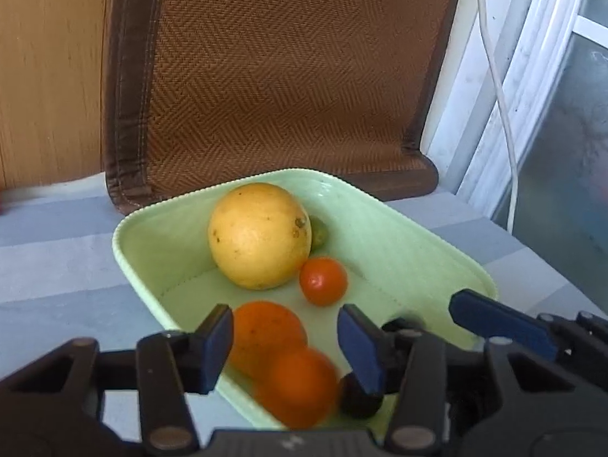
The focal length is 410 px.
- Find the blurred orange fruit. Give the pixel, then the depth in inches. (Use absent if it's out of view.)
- (301, 386), 6 inches
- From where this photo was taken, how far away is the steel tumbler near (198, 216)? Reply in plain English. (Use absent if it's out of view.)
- absent
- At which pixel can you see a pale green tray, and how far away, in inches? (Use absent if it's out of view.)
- (398, 226), 11 inches
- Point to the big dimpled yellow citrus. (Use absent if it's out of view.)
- (260, 234)
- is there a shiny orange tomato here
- Yep.
